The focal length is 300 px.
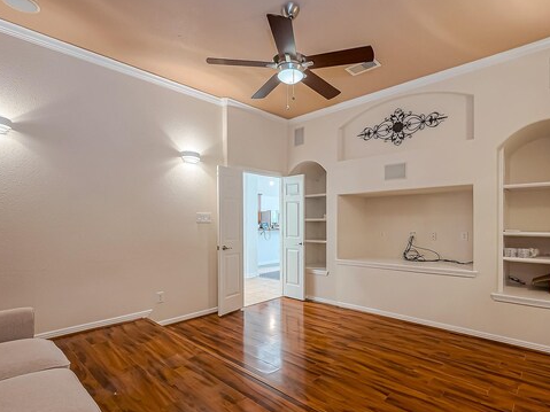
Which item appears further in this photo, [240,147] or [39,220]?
[240,147]

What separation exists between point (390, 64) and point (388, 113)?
944 mm

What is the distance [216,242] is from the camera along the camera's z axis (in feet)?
15.4

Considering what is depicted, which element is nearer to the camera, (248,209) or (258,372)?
(258,372)

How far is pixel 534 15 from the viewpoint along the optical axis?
8.98 ft

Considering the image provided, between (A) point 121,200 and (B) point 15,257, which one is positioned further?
(A) point 121,200

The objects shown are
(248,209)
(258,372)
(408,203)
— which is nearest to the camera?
(258,372)

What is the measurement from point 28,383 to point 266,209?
7410 mm

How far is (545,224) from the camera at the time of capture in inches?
136

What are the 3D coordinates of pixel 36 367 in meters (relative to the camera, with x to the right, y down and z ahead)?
(-1.44, 0.98, 1.86)

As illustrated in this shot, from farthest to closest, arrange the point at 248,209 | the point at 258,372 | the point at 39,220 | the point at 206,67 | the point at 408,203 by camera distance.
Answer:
the point at 248,209, the point at 408,203, the point at 206,67, the point at 39,220, the point at 258,372

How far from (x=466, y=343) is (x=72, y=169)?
477 cm

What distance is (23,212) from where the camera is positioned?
3.12 meters

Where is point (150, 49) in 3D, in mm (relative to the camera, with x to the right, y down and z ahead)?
(-1352, -1706, 3474)

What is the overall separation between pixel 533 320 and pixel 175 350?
145 inches

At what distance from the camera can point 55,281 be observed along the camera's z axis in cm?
326

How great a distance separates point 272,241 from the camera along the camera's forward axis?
9.12m

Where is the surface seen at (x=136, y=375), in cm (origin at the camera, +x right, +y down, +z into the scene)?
(-111, 137, 243)

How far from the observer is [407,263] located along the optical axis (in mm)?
4236

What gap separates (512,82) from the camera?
333 cm

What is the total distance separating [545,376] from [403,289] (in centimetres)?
171

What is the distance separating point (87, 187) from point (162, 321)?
76.1 inches

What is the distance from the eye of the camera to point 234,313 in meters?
4.57
